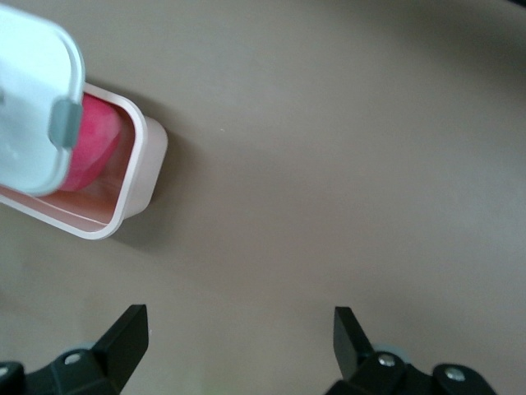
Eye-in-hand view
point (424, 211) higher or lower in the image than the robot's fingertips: higher
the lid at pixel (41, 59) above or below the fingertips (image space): above
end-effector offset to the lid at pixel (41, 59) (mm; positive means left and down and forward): (+272, -208, +266)
